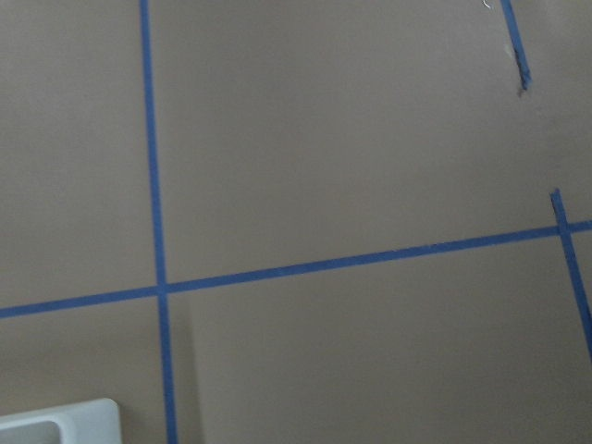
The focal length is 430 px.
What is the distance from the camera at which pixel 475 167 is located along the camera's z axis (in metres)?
0.43

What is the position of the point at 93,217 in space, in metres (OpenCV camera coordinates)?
(-0.208, -0.007, 0.441)

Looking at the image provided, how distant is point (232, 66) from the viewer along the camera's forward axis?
46.4 centimetres

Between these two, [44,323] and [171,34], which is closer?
[44,323]

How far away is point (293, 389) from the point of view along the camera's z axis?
0.41 metres

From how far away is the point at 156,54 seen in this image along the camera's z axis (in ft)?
1.54

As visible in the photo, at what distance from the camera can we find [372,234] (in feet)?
1.40

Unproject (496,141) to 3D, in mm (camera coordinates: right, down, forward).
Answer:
(204, -84, 438)

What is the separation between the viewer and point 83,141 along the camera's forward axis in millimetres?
456

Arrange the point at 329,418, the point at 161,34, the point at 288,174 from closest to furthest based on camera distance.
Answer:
the point at 329,418 → the point at 288,174 → the point at 161,34

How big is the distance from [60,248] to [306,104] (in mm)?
293

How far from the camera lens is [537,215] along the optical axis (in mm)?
424

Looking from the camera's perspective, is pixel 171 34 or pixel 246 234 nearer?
pixel 246 234

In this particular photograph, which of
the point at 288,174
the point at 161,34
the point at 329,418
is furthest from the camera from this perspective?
the point at 161,34

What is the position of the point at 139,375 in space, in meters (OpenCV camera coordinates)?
(-0.151, 0.144, 0.412)

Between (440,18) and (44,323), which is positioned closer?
(44,323)

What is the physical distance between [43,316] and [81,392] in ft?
0.28

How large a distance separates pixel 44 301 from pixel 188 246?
0.15 meters

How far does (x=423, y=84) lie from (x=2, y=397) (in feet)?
1.72

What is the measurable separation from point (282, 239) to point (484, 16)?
1.067 feet

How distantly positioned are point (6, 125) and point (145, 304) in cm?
25.1

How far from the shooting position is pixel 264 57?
18.29 inches

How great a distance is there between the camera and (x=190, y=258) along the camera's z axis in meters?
0.43
